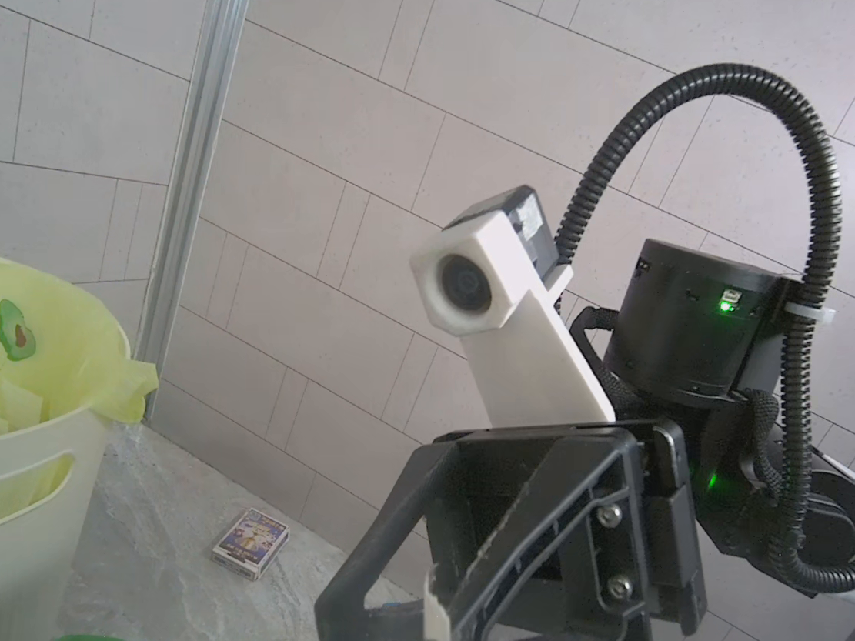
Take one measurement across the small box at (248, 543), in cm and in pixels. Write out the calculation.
Physical size ≈ 8.1 cm
Edge pixels: (231, 568), (269, 516)
Size in pixels = √((269 - 231)² + (568 - 516)²) = 64 px
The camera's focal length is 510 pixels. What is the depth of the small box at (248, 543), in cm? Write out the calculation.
Depth = focal length × physical size / size in pixels = 510 × 8.1 / 64 = 64.5 cm
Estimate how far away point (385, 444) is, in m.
0.732
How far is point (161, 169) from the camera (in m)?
0.681
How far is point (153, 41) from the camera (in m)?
0.594
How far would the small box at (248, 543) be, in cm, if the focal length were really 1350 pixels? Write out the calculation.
Depth = focal length × physical size / size in pixels = 1350 × 8.1 / 64 = 170.9 cm
